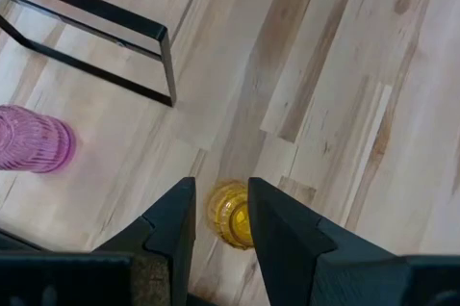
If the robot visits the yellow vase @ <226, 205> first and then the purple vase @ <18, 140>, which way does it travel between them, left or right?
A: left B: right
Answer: A: left
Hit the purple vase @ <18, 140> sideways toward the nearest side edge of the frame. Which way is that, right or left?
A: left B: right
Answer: A: left
